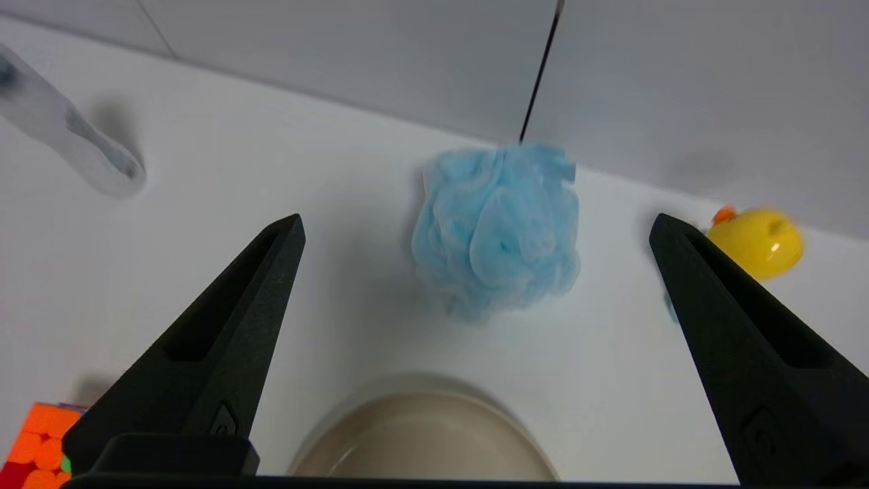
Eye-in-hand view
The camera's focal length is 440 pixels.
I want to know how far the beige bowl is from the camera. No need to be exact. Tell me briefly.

The beige bowl sits about 347 mm away.

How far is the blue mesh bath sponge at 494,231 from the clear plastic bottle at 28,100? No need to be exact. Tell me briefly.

Just about 358 mm.

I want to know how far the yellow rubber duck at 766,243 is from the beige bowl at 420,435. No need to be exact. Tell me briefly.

About 292 mm, straight-line.

